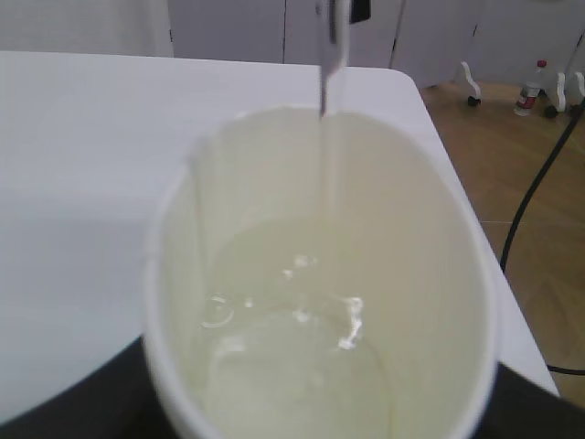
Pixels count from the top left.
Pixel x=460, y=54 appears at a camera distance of 172.8 centimeters.
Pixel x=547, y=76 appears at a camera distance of 181.8 centimeters.
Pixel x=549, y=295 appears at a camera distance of 109.6 centimeters.
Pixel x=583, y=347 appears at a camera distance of 99.1 centimeters.
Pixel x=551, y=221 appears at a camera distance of 130.7 centimeters.
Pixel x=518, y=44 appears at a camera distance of 174.5 centimeters.
